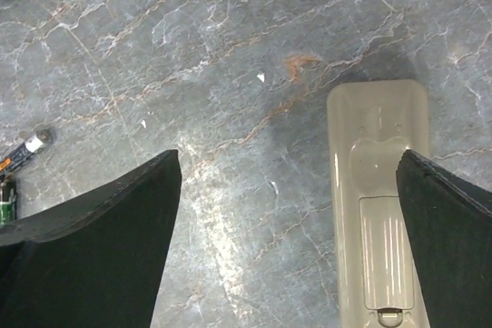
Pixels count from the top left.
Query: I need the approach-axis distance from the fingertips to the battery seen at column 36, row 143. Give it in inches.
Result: about 1.8 in
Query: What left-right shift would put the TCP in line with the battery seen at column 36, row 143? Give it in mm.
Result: left 143 mm
